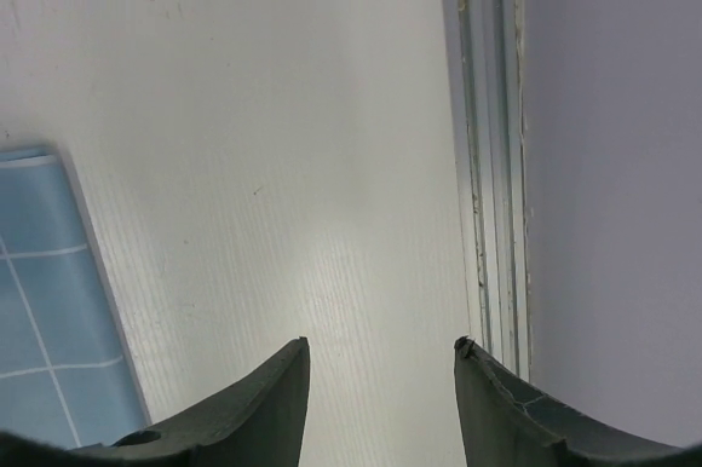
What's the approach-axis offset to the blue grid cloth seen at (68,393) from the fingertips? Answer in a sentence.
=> The forward offset of the blue grid cloth seen at (68,393) from the gripper's fingertips along the gripper's axis is 7.6 centimeters.
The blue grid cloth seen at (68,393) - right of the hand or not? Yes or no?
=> No.
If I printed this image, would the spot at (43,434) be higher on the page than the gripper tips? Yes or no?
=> No.
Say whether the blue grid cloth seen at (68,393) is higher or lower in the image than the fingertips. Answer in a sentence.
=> The blue grid cloth seen at (68,393) is lower in the image.
